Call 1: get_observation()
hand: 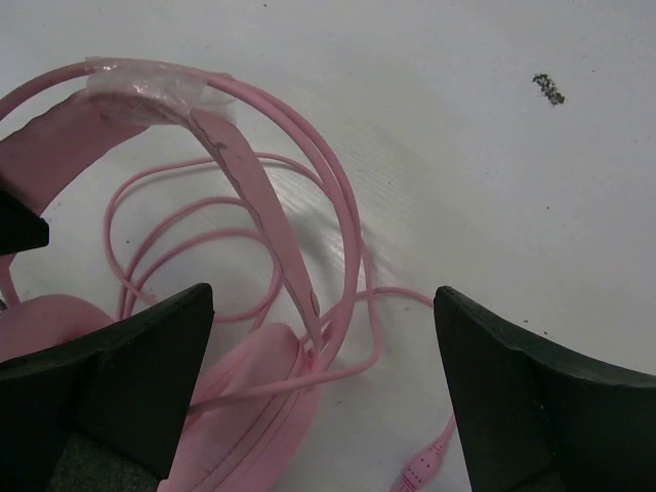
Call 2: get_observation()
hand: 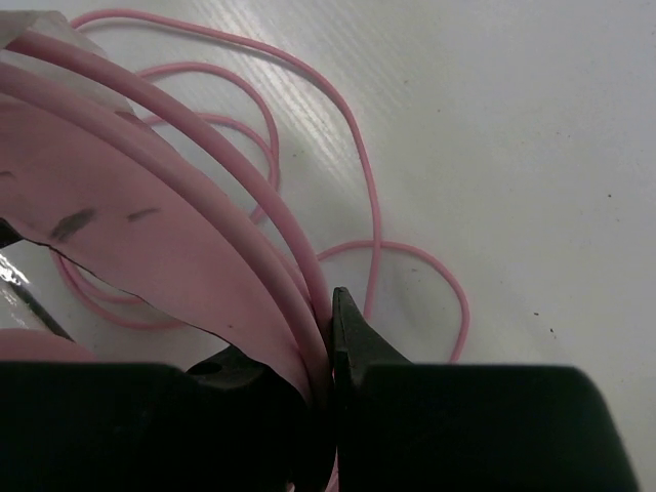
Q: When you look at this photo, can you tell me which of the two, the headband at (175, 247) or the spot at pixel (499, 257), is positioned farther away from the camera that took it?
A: The spot at pixel (499, 257).
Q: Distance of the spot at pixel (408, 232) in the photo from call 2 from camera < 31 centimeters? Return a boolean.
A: True
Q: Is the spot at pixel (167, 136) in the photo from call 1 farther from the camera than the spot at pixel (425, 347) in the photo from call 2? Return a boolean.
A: True
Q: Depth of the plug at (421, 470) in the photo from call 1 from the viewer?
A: About 25.9 centimeters.
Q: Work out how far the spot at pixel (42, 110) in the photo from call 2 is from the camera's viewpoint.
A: About 7.2 centimeters.
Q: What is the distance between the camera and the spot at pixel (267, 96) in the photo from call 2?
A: About 22.7 centimeters.
